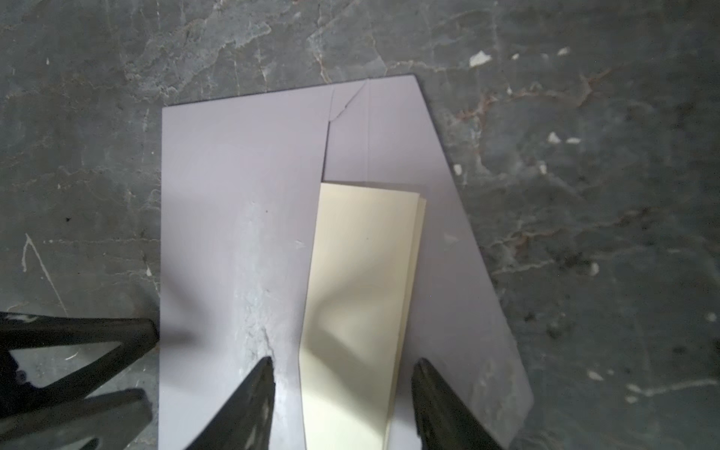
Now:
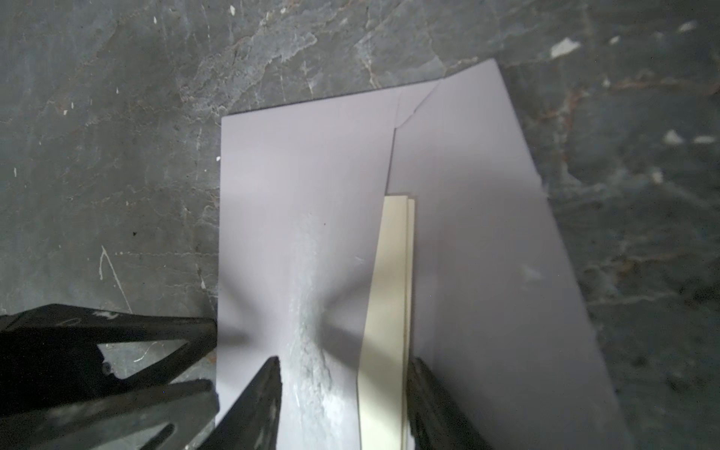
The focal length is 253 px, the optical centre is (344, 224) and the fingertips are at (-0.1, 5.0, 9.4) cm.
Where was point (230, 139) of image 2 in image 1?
[173, 128]
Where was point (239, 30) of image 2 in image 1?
[191, 12]
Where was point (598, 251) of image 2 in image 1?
[502, 228]
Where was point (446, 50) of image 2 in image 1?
[387, 52]
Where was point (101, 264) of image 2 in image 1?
[25, 254]
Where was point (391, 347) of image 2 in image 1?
[335, 322]
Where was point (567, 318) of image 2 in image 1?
[479, 285]
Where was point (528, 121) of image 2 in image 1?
[452, 119]
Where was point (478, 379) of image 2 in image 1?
[410, 344]
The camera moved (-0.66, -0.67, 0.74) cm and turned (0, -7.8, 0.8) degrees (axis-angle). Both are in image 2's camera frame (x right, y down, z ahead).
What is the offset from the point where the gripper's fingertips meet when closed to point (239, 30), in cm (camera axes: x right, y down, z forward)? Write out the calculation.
In image 1: (191, 12)
Lens distortion: small
Without the rotation = (191, 12) rotated by (0, 7.8, -0.8) degrees = (232, 28)
Disparity in x = 232 − 239 = -7 px, too small to triangulate
Depth ≈ 13.5 cm
Right of the camera ≈ -5.6 cm
Down from the camera ≈ -9.7 cm
From the fingertips = (right, down, depth) − fingertips = (-5.6, -9.7, 13.5) − (-0.1, 5.0, 9.4) = (-5.5, -14.7, 4.1) cm
Would the fingertips close on that exact spot? no
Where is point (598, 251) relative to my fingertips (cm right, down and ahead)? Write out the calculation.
In image 1: (502, 228)
Lens distortion: small
Without the rotation = (502, 228) rotated by (0, 7.8, -0.8) degrees = (555, 226)
Disparity in x = 555 − 598 = -43 px
Pixels from centre = 555 − 344 = 211 px
Depth = (focal length × move right − pixels from centre × move ahead) ÷ disparity = (253 × (-0.66) − 211 × 0.74) ÷ (-43) = (-166.98 − 156.14) ÷ (-43) = -323.12 ÷ (-43) = 7.5 cm
Right of the camera = (x − centre x) × depth ÷ focal length = (598 − 344) × 7.5 ÷ 253 = 7.5 cm
Down from the camera = (y − centre y) × depth ÷ focal length = (251 − 224) × 7.5 ÷ 253 = 0.8 cm
From the fingertips = (right, down, depth) − fingertips = (7.5, 0.8, 7.5) − (-0.1, 5.0, 9.4) = (7.6, -4.2, -1.9) cm
Would the fingertips close on that exact spot? no
